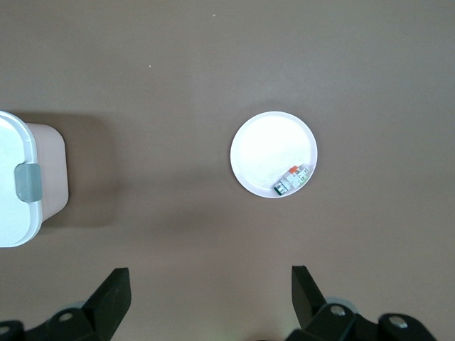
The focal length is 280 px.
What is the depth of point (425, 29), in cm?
55.9
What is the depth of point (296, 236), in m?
0.630
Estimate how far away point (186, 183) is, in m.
0.613
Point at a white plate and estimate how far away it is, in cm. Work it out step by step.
Pixel: (274, 141)
Opposite edges: (230, 154), (316, 154)
Apparent size = 316 - 230 = 86 px
Actual size ≈ 18.5 cm
Depth = focal length × actual size / apparent size = 280 × 18.5 / 86 = 60.2 cm
